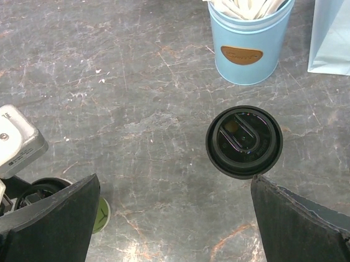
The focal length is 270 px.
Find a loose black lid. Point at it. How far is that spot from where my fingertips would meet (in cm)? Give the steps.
Where the fingertips would meet: at (174, 180), depth ≈ 15.0 cm
Loose black lid: at (244, 142), depth ≈ 30.6 cm
Forward = object depth - fingertip depth = 30.6 - 15.0 = 15.6 cm
Right of the fingertips ≈ 7.8 cm
Down from the fingertips ≈ -2.6 cm
Total distance = √(forward² + right² + down²) = √(15.6² + 7.8² + (-2.6)²) = 17.6 cm
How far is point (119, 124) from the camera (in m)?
0.48
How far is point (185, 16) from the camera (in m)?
0.51
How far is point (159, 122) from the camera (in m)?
0.47
